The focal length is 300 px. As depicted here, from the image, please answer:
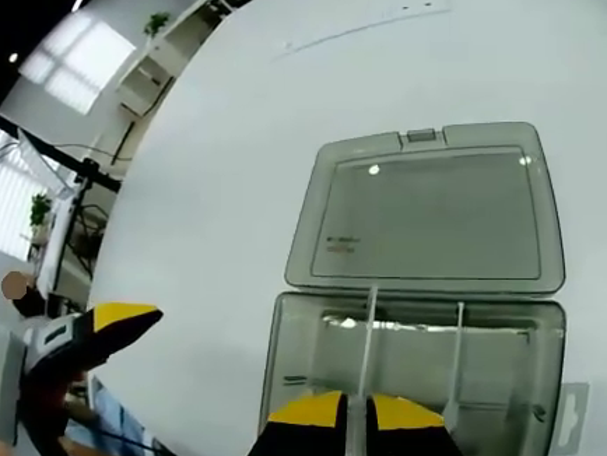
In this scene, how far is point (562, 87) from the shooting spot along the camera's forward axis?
0.530 feet

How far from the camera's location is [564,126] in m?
0.153

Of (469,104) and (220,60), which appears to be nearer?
(469,104)

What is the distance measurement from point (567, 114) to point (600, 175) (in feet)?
0.205

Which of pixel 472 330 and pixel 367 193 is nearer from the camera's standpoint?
pixel 472 330

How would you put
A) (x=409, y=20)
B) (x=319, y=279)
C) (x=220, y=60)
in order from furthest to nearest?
(x=220, y=60) > (x=409, y=20) > (x=319, y=279)

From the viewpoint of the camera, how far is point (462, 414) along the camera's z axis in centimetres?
12.7

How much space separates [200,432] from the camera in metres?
0.231

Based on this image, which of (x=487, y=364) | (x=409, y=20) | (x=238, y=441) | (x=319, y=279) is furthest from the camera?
(x=409, y=20)

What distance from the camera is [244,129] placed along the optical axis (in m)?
0.376

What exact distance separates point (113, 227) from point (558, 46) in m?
0.799

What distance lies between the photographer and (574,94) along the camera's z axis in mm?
154

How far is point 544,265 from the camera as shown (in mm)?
110

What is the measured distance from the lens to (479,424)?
11.9 centimetres

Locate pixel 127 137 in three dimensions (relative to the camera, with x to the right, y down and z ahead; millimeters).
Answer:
(-2960, -1549, 4157)

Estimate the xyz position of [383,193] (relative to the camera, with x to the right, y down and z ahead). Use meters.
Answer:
(0.052, -0.023, 0.190)

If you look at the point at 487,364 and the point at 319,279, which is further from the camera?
the point at 319,279

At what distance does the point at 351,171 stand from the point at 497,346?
15.3 cm

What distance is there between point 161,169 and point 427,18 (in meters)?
0.486

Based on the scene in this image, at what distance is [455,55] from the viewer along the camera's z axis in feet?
0.781

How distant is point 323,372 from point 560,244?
0.168 meters

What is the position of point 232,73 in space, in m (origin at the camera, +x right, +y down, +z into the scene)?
(-0.145, -0.297, 0.506)

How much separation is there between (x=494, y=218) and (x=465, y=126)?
68 mm
